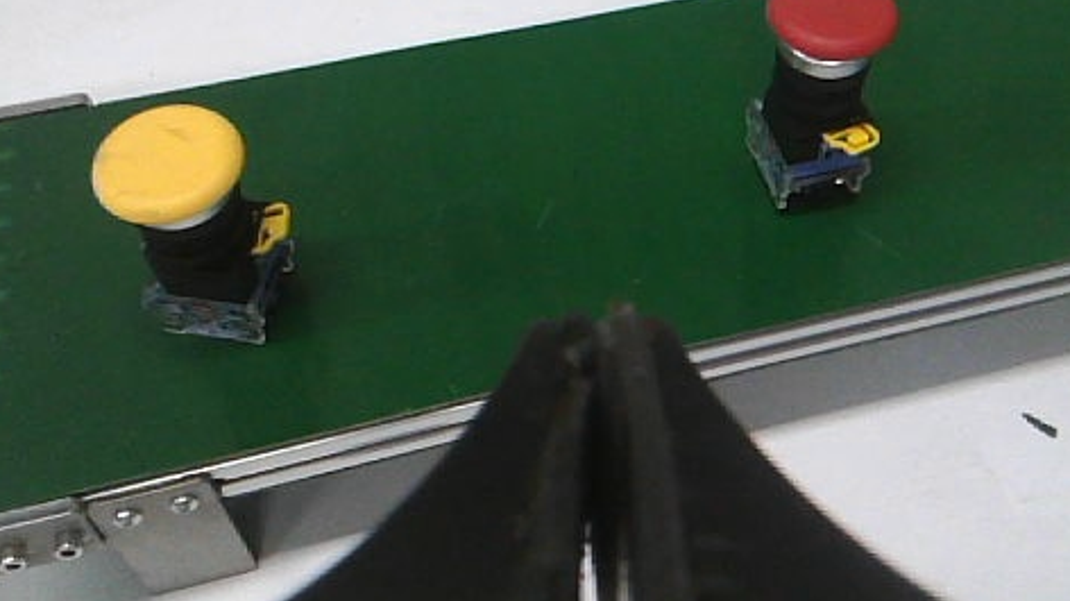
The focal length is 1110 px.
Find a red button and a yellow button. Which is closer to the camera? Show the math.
Red button: at (826, 12), depth: about 33.3 cm
Yellow button: at (171, 159), depth: about 29.3 cm
Comparison: 29.3 < 33.3
Closer: yellow button
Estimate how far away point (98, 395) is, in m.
0.326
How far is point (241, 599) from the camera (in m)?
0.361
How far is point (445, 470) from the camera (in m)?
0.080
